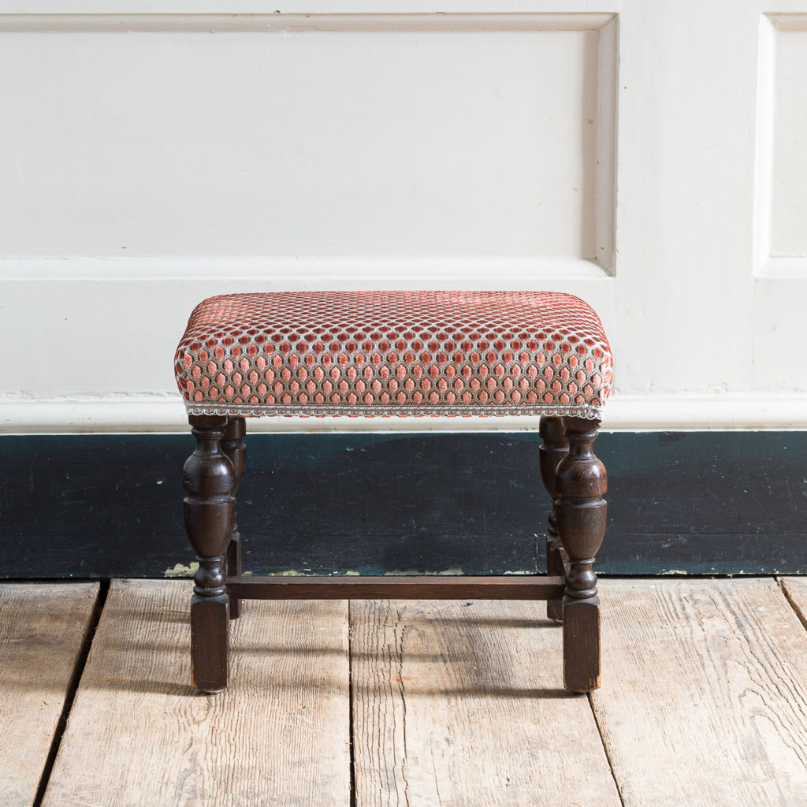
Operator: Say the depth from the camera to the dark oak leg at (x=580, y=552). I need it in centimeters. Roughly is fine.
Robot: 154 cm.
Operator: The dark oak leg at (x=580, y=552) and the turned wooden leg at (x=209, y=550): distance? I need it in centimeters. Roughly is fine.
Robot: 39 cm.
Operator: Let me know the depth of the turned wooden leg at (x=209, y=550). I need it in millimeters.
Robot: 1546 mm.
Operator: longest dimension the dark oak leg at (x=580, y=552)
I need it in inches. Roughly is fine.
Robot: 11 in.
